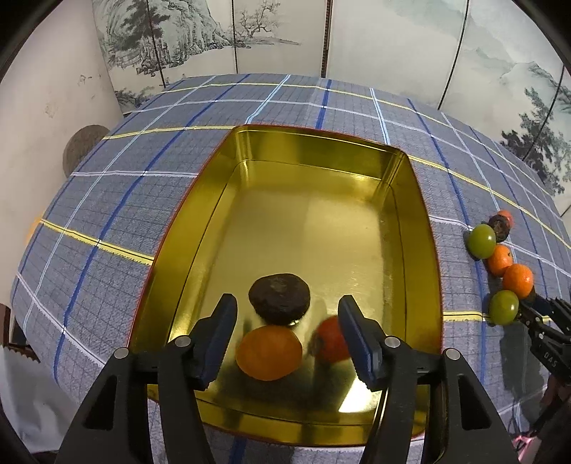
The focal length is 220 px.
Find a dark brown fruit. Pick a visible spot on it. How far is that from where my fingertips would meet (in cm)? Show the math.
Where the fingertips would meet: pixel (285, 298), depth ≈ 13.1 cm
Dark brown fruit: pixel (278, 297), depth ≈ 13.1 cm
Ahead = object depth - fingertip depth = 13.1 - 13.1 = 0.0 cm
Right of the fingertips ≈ -0.4 cm
Down from the fingertips ≈ -0.1 cm
Distance = √(ahead² + right² + down²) = √(0.0² + (-0.4)² + (-0.1)²) = 0.4 cm
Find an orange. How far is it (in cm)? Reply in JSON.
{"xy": [270, 352], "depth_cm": 11.0}
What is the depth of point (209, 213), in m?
0.184
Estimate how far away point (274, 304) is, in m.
0.126
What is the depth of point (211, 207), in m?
0.185
